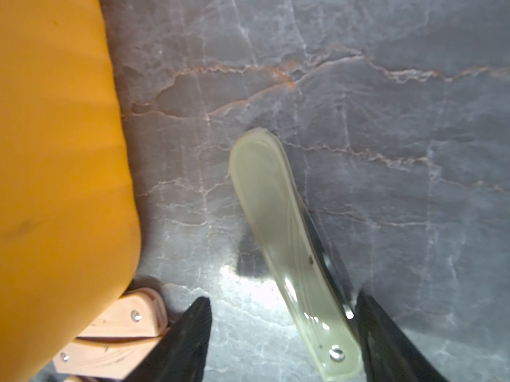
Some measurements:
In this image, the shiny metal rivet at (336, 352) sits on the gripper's right.
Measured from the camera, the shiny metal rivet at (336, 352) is 10 centimetres away.
